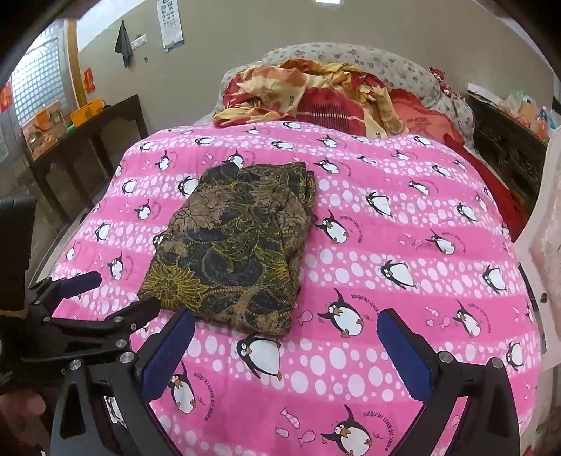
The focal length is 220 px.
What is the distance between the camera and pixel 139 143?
47.7cm

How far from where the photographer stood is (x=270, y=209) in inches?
12.58

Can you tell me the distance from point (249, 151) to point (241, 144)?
3.9 cm

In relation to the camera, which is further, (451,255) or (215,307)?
(451,255)

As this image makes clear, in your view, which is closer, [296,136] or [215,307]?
[215,307]

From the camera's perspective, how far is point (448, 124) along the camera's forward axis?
0.616 metres

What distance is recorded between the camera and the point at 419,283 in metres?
0.262

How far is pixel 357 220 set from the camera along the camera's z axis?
0.333 meters

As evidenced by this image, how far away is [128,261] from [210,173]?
0.741 ft

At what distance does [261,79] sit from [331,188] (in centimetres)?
61.6

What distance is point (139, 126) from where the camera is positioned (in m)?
1.344

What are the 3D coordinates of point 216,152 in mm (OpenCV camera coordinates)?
(-146, -210, 428)

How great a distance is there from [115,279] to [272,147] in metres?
0.405

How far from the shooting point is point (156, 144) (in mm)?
459

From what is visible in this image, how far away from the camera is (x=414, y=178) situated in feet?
1.252

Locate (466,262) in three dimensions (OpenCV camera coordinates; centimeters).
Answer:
(29.6, 2.3, 25.6)

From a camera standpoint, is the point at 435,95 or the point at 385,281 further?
the point at 435,95
